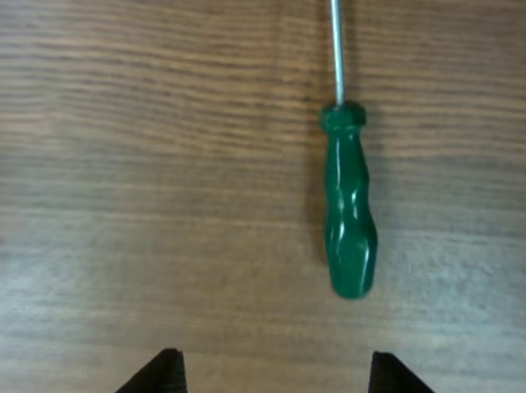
TCP correction for the screwdriver (millimeters; positive means right and down) = 24, -4
axial distance tip to the screwdriver (millimeters) = 62
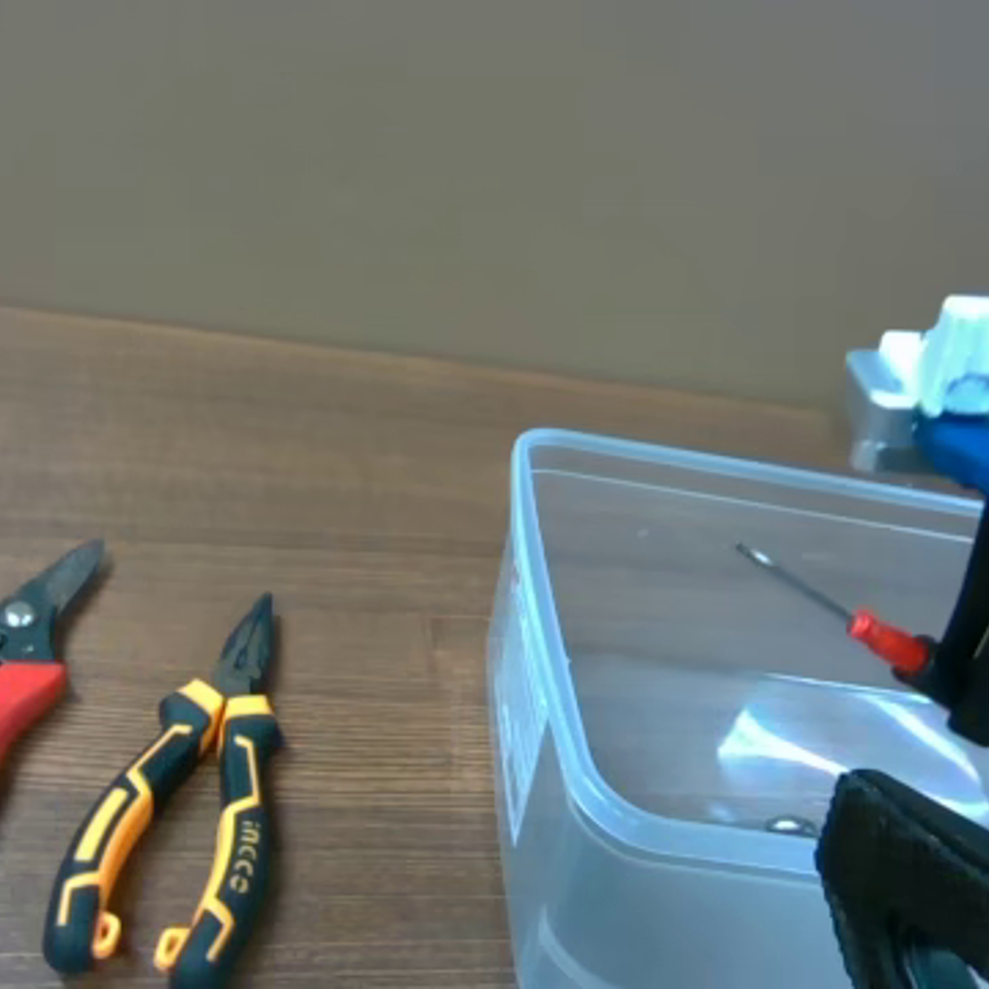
axial distance tip to the screwdriver (millimeters) = 147
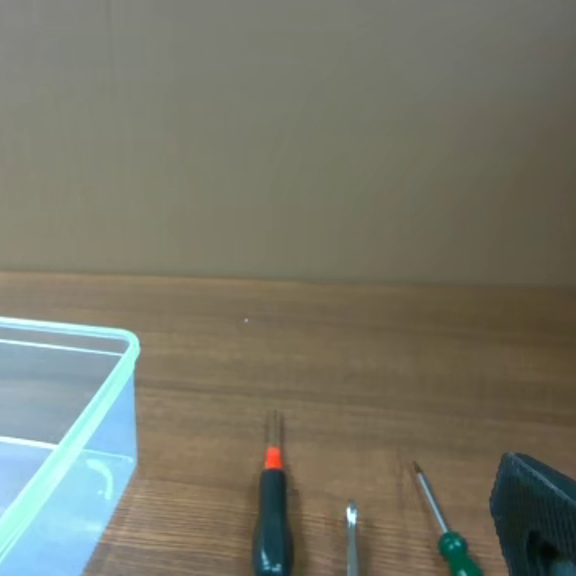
axial distance tip to the screwdriver at column 452, row 544 (millimeters) = 130
